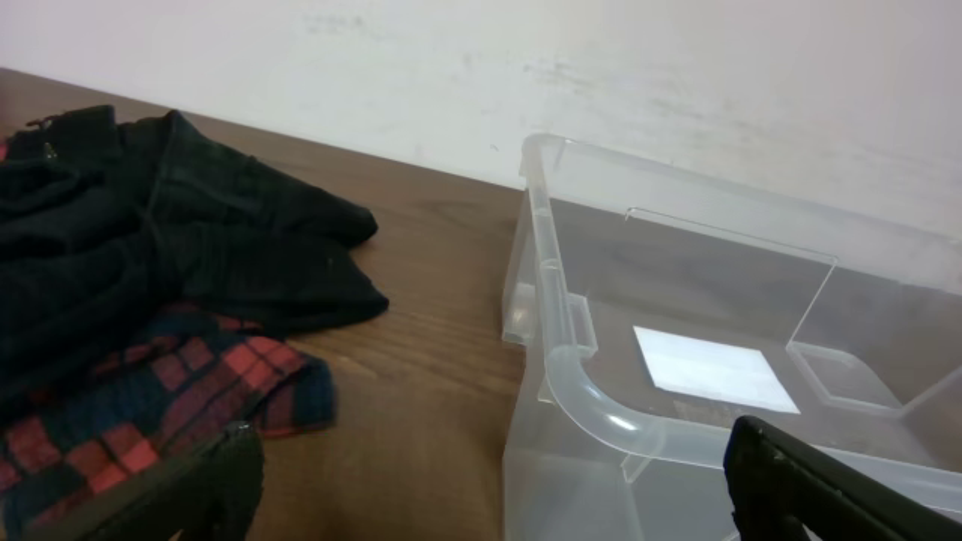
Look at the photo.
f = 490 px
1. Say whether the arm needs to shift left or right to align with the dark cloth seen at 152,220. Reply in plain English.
Relative to my fingers, the dark cloth seen at 152,220 is on my left.
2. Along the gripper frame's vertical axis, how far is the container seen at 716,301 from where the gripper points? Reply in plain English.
For the arm to point straight at the container seen at 716,301, its up/down shift in the gripper frame is 141 mm down.
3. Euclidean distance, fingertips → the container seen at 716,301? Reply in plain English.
Measured from the fingertips, the container seen at 716,301 is 393 mm away.
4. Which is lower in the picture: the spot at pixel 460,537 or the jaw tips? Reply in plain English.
The spot at pixel 460,537 is lower in the picture.
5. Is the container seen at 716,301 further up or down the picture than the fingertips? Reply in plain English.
The container seen at 716,301 is further up in the picture.
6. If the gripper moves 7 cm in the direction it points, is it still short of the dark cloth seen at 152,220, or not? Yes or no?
Yes
